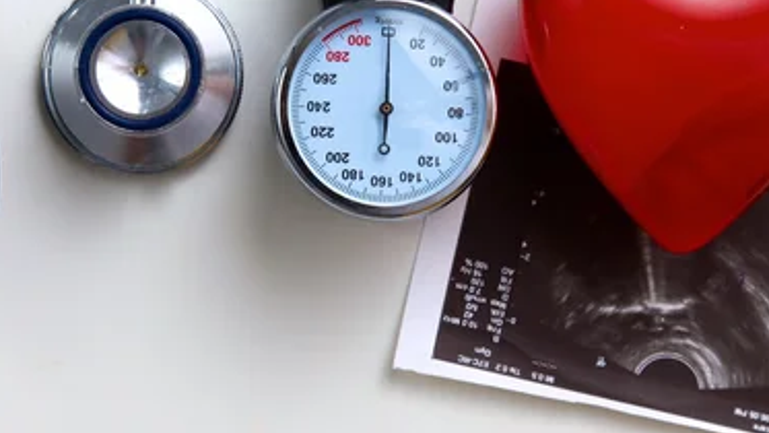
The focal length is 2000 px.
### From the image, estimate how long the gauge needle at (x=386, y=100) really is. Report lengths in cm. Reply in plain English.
Around 2.7 centimetres long.

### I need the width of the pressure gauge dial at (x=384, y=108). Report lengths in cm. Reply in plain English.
Probably around 5.2 centimetres.

